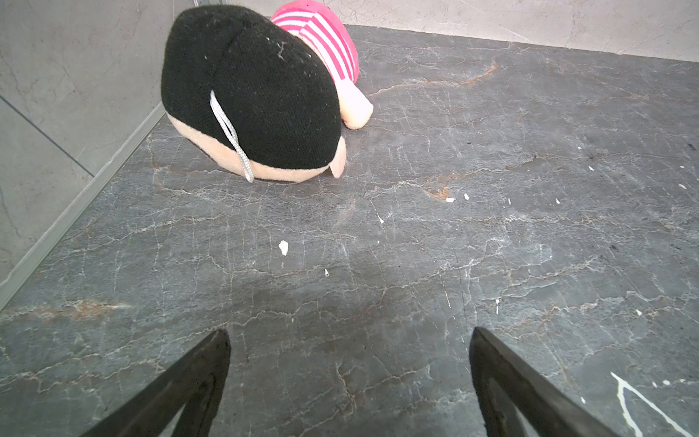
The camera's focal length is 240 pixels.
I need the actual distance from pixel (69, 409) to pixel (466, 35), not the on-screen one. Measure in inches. 20.3
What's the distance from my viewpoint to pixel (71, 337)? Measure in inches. 5.3
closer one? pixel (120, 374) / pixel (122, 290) pixel (120, 374)
